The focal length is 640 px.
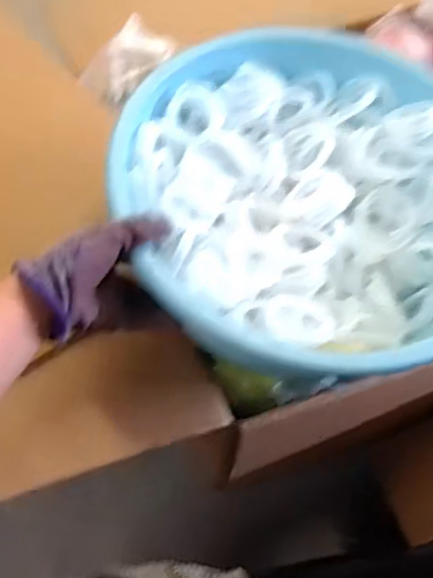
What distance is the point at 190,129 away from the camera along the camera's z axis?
638 mm

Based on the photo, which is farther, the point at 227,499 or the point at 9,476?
the point at 227,499

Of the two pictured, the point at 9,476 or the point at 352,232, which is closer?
the point at 9,476

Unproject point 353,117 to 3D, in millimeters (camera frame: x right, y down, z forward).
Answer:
(130, -166, 663)

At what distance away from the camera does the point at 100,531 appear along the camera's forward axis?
82.4cm

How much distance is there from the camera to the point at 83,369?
0.613 metres

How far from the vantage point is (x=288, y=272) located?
1.922ft

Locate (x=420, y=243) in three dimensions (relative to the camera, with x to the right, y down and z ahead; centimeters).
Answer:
(18.6, -4.0, 63.3)

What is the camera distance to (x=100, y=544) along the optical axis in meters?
0.819

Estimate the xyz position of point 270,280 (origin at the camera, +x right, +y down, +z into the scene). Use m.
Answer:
(0.046, -0.006, 0.589)

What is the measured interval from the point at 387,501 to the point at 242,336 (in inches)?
15.84

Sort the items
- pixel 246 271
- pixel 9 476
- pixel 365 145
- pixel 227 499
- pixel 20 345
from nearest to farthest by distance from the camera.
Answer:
pixel 20 345
pixel 9 476
pixel 246 271
pixel 365 145
pixel 227 499

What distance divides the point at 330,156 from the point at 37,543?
0.585m

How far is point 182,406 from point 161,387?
0.094ft

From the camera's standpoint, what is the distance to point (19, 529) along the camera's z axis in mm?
777

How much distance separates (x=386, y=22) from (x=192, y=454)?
2.024 feet

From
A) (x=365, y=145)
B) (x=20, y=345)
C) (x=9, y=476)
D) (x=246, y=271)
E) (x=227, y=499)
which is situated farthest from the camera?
(x=227, y=499)

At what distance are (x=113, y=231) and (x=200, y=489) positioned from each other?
497 millimetres

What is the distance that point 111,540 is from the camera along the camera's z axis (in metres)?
0.827

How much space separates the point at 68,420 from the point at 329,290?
0.271 metres

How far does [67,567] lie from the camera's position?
2.605 feet

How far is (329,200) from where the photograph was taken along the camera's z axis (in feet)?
2.065
